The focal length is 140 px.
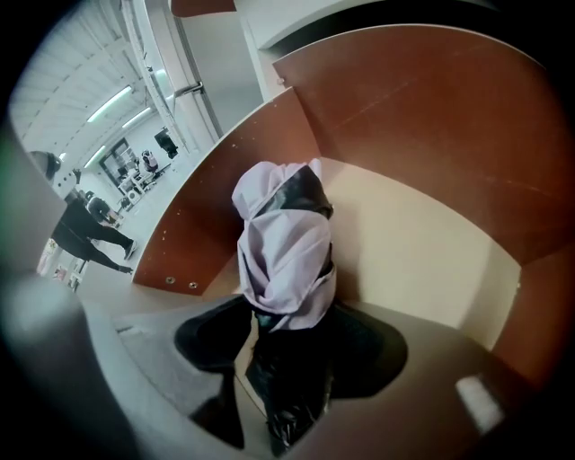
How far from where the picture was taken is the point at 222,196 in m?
0.123

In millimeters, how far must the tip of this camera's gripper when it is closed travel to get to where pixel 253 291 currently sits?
37

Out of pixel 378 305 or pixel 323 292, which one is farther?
pixel 378 305

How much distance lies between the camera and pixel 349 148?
0.127 metres

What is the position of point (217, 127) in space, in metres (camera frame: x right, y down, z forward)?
(-0.156, -0.226, 0.236)

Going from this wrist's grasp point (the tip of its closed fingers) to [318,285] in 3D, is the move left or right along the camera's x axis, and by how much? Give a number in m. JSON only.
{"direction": "right", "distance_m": 0.024}

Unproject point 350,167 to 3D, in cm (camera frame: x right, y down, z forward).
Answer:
(7.3, -7.4, 14.4)

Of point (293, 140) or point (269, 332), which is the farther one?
point (293, 140)

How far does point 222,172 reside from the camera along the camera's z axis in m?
0.112

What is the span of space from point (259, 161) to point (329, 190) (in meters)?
0.080

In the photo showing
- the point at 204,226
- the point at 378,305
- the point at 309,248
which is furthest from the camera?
the point at 204,226

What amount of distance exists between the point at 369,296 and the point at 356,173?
12.5 centimetres

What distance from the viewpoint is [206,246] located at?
13.8cm

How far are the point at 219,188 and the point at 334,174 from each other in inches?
4.95

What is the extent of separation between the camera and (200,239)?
0.427ft

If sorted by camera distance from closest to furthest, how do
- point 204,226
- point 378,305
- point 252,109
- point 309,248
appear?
point 309,248 < point 378,305 < point 204,226 < point 252,109

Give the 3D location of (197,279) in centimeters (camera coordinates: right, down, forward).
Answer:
(-11.8, 6.4, 15.0)

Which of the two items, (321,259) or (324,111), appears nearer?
(321,259)

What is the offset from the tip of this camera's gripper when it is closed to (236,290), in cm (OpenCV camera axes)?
(-5.4, 1.8, 3.9)

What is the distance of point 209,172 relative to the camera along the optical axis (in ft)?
0.346

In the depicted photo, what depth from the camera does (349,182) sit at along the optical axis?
136 mm

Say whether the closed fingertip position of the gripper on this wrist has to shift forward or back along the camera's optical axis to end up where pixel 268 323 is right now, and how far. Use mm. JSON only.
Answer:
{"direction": "back", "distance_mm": 33}

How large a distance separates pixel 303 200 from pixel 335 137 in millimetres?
104

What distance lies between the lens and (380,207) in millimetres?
112

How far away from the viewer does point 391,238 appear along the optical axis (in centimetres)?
9.7

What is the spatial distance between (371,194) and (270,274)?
0.119m

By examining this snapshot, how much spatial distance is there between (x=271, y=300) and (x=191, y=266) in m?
0.124
